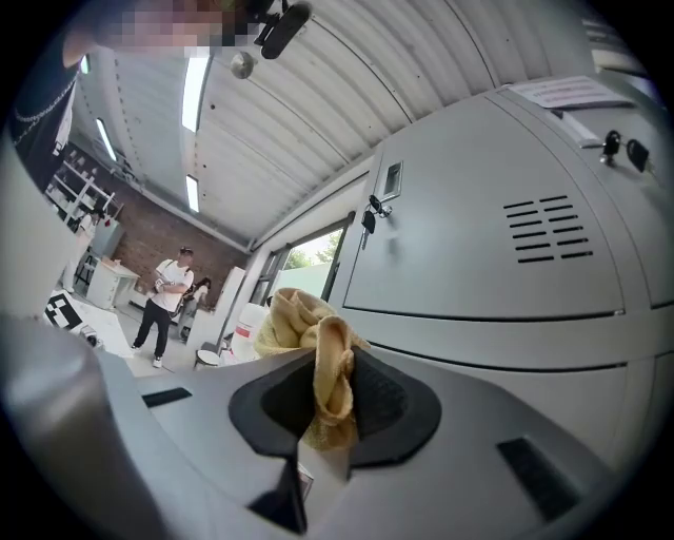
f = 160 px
The camera sees the spot at pixel (425, 358) at a depth of 0.3 feet.
Between the spot at pixel (238, 173) and the cloth at (332, 364), the object deeper in the scene is the spot at pixel (238, 173).
The picture puts the spot at pixel (207, 182) at a depth of 7.4 feet.
The camera depth at the spot at pixel (337, 343) is 0.3 feet.
